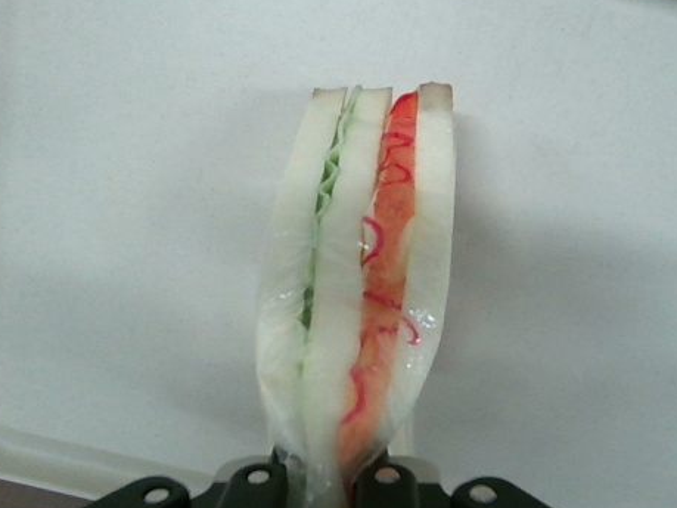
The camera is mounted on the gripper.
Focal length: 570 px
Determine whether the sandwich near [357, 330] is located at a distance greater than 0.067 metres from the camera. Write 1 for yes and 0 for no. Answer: 1
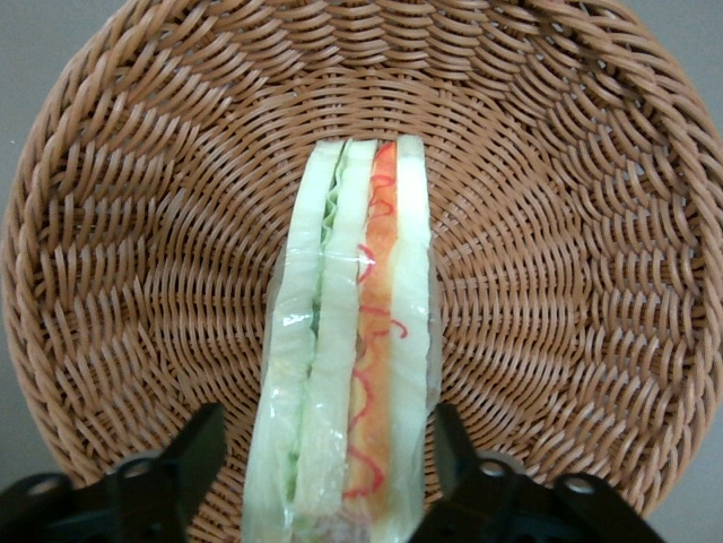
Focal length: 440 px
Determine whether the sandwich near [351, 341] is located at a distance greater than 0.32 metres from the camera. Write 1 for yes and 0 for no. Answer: 0
